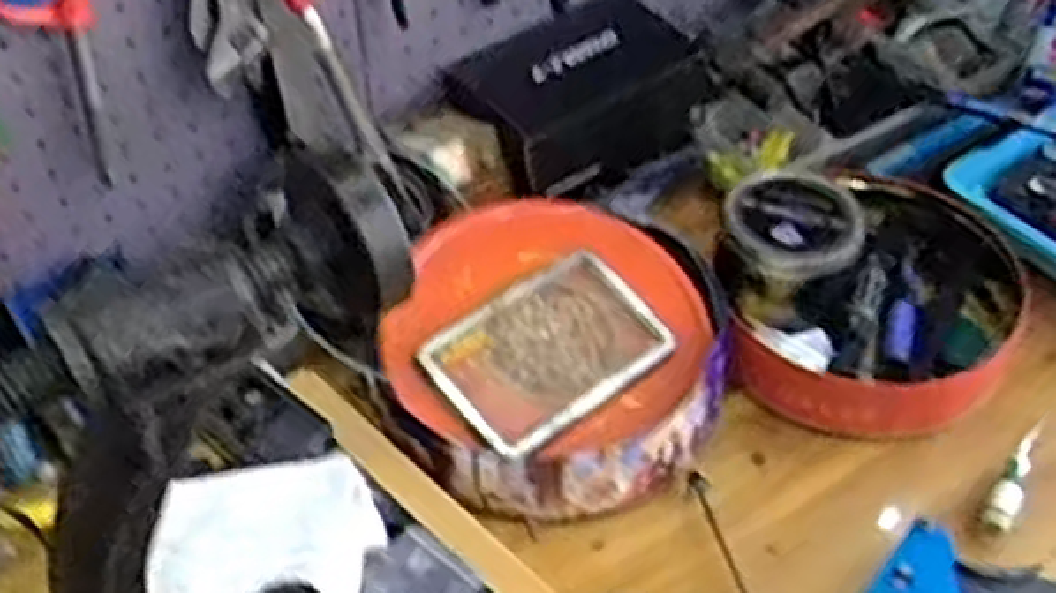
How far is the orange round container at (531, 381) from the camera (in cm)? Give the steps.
Endpoints: (379, 361), (728, 361)
True size ≈ 29.1 cm
Size in pixels = 728 − 379 = 349 px
Focal length ≈ 1180 px
Distance from the camera = focal length × true size ÷ size in pixels = 1180 × 29.1 ÷ 349 = 98.4 cm
